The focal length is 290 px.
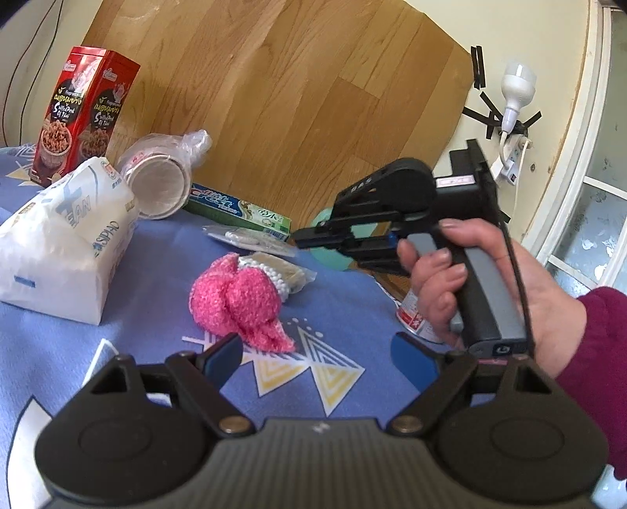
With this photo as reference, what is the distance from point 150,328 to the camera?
0.533 ft

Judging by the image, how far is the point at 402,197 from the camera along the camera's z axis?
202 mm

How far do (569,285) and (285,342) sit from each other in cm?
78.1

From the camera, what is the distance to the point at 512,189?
2.042 ft

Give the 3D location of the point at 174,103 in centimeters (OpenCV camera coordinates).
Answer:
(-24.5, -27.8, 38.7)

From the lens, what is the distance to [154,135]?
13.61 inches

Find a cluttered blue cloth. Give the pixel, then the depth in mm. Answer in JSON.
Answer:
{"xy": [138, 313], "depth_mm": 168}

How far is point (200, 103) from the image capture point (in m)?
0.400

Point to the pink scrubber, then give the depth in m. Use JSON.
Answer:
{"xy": [238, 302], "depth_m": 0.177}

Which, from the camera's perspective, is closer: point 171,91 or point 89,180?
point 89,180

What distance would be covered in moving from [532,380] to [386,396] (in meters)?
0.157

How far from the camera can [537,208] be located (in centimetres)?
66.8

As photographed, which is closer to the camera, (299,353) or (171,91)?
(299,353)

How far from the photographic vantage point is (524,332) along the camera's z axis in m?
0.138

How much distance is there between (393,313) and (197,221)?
299 millimetres

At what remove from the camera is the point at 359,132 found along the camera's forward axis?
0.481 m

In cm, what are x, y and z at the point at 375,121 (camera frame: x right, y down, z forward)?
(9.9, -26.8, 47.5)

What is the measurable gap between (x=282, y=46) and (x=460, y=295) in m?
0.470

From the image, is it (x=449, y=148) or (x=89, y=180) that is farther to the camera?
(x=449, y=148)
